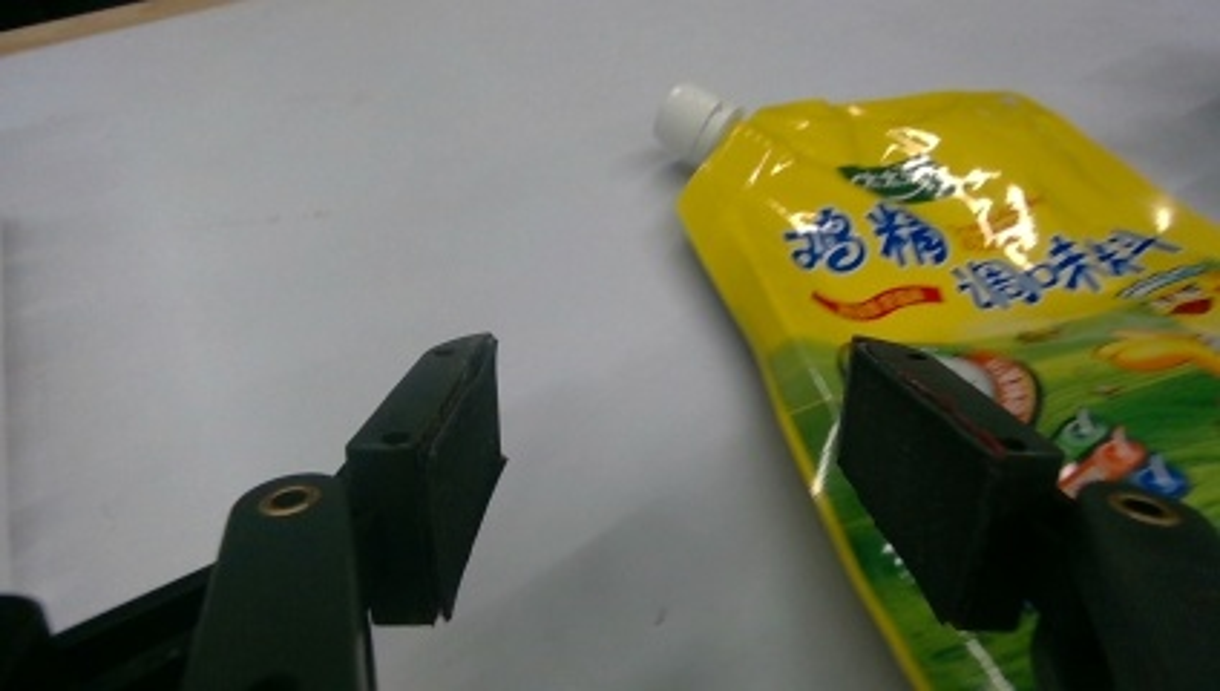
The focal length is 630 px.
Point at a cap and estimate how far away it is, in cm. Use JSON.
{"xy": [697, 119], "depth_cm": 18.5}
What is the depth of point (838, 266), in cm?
16.3
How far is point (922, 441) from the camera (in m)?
0.079
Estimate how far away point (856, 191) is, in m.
0.179
